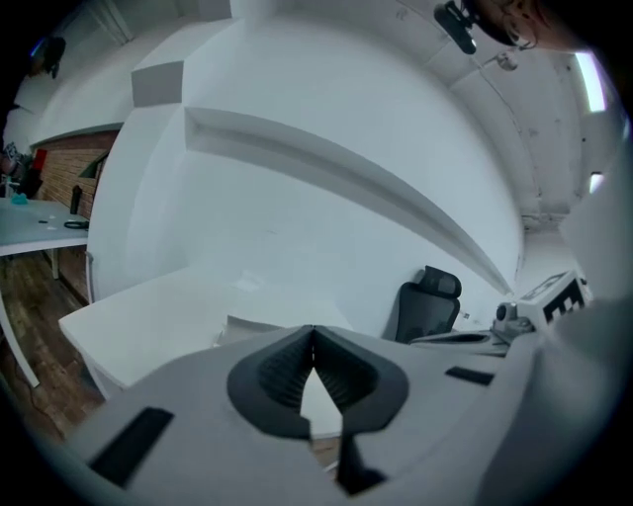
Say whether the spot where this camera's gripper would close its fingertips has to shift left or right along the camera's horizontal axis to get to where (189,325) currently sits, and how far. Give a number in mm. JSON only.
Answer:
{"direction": "left", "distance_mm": 325}

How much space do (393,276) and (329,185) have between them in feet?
2.161

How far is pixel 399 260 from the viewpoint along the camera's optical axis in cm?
86.4

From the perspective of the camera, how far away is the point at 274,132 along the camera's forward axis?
0.563m

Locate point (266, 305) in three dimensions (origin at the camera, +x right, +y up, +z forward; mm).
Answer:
(-195, -213, 558)

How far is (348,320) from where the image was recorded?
32.50 inches

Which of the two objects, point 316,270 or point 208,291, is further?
point 316,270

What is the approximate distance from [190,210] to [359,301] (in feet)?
3.360

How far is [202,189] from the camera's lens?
58.7 cm

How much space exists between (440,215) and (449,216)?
59mm

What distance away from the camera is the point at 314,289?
0.755m

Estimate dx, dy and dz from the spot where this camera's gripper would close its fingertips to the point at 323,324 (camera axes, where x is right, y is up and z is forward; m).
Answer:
(0.024, -0.234, 0.445)

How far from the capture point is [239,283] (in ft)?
2.177

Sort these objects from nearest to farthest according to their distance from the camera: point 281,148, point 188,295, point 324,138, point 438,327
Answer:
point 188,295 → point 324,138 → point 281,148 → point 438,327

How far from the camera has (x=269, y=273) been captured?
697mm

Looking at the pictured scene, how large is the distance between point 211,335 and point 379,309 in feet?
2.917

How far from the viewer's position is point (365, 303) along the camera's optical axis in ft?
2.753

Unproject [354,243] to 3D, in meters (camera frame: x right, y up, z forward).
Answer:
(0.208, 0.047, 0.782)

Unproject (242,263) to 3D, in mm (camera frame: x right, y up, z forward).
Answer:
(-346, -53, 665)

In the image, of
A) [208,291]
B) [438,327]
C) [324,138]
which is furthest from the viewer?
[438,327]

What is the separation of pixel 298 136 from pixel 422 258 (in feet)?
3.471

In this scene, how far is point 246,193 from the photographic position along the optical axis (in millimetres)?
638

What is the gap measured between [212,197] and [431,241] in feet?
4.544

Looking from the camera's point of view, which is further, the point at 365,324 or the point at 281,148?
the point at 365,324

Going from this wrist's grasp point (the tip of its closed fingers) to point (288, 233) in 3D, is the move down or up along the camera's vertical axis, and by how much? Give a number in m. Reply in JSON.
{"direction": "up", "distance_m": 0.142}

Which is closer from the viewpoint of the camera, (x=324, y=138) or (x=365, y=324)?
(x=324, y=138)

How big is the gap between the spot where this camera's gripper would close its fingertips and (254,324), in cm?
31.1
